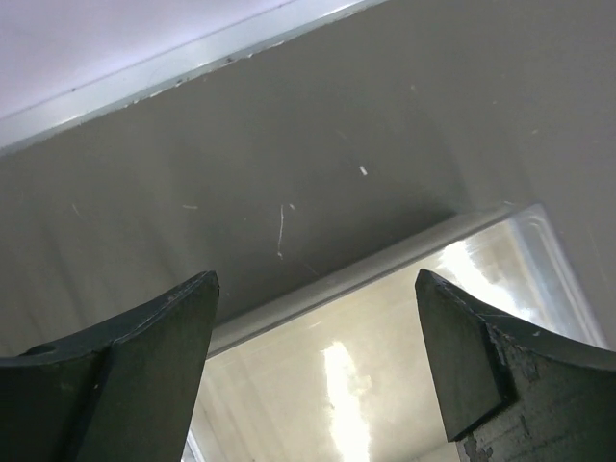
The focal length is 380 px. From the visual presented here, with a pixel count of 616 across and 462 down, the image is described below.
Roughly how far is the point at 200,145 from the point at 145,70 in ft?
0.237

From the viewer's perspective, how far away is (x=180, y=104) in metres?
0.290

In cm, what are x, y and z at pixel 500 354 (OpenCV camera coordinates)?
(4.0, 2.6, 8.0)

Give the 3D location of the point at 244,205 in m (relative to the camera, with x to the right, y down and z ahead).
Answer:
(-0.053, -0.020, 0.291)

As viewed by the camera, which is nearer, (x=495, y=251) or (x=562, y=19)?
(x=495, y=251)

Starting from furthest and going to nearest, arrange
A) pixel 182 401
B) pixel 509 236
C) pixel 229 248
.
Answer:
pixel 229 248
pixel 509 236
pixel 182 401

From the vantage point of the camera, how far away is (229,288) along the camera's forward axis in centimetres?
29.0

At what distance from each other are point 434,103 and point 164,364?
27.6 cm

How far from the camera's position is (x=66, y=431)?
0.064m

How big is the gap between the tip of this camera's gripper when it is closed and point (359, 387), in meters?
0.134

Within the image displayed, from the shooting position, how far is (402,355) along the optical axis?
24.9cm

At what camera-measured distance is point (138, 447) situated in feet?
0.280

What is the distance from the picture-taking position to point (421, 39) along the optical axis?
11.68 inches

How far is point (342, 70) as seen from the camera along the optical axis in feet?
0.966

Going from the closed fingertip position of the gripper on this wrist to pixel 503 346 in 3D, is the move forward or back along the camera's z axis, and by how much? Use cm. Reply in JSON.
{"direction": "back", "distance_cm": 7.1}

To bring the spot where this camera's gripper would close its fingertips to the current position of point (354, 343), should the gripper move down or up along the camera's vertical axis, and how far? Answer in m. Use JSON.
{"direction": "down", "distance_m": 0.055}

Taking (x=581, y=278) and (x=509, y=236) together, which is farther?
(x=581, y=278)

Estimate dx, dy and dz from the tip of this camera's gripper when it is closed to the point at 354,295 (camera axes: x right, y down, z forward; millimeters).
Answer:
(26, 22, 97)

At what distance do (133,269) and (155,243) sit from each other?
26 mm

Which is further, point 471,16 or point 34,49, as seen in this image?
point 471,16

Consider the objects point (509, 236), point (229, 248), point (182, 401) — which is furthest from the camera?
point (229, 248)

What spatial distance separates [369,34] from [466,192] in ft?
0.481

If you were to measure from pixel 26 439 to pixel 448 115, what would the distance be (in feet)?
1.015

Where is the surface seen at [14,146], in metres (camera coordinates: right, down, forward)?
(-0.230, -0.065, 0.286)

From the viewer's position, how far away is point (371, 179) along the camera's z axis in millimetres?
294

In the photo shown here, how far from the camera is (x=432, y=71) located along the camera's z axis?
297mm

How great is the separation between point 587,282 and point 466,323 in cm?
27.0
